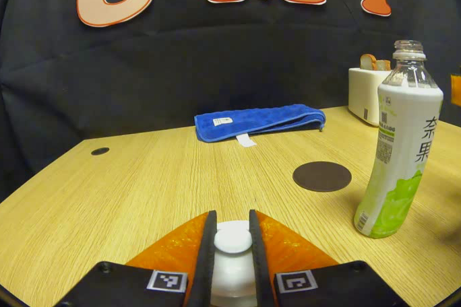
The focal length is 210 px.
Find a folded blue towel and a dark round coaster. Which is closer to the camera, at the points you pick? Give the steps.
Folded blue towel: at (261, 121), depth ≈ 57.3 cm
Dark round coaster: at (321, 176), depth ≈ 32.1 cm
Compare the depths: 32.1 < 57.3
Closer to the camera: dark round coaster
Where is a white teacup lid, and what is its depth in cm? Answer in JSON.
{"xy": [233, 276], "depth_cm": 8.4}
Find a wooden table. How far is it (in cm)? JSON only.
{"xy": [122, 195], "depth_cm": 31.2}
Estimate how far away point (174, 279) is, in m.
0.06
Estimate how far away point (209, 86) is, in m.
0.60
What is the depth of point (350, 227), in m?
0.20
